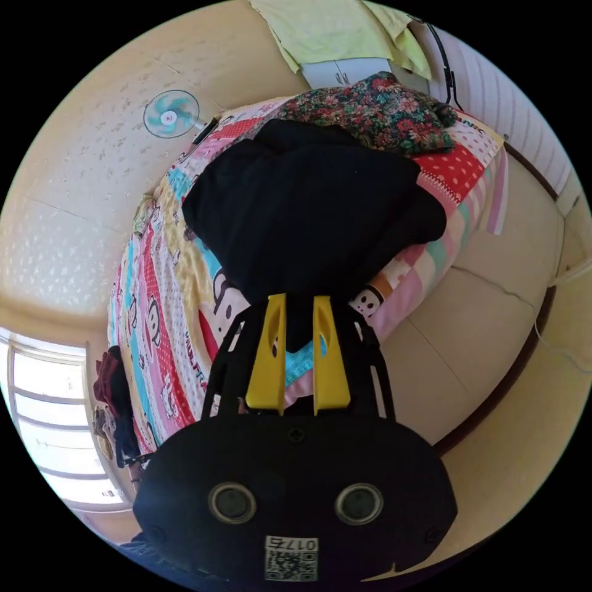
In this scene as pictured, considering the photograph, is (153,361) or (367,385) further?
(153,361)

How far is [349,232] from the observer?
0.131 meters

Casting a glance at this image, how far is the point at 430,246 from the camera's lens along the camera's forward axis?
5.04 inches

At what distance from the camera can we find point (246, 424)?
0.151 ft

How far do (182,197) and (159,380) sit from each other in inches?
23.73

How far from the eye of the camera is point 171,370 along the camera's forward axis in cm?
30.0

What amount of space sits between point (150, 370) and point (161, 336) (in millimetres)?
149

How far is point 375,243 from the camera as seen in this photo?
127 millimetres

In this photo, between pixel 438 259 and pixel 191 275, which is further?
pixel 191 275

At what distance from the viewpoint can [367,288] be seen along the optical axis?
14.1 cm

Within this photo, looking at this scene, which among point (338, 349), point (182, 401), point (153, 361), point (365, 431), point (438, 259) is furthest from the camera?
point (153, 361)

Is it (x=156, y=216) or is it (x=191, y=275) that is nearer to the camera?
(x=191, y=275)

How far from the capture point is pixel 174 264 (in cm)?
37.4

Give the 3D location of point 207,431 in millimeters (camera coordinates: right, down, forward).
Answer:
(-28, 42, 42)

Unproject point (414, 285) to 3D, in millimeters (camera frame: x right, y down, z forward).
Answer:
(113, -15, 138)

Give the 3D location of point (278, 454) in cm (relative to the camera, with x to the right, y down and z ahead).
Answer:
(-0.5, 4.4, 3.8)

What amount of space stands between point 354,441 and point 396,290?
13.3 cm

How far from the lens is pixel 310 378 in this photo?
0.553 ft

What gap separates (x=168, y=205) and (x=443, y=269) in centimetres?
90.1

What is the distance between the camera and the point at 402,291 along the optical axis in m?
0.138

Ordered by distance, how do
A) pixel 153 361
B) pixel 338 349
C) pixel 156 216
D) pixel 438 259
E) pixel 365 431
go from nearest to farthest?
pixel 365 431 < pixel 338 349 < pixel 438 259 < pixel 153 361 < pixel 156 216

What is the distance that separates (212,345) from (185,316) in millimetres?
104

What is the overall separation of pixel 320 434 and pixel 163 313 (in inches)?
18.32
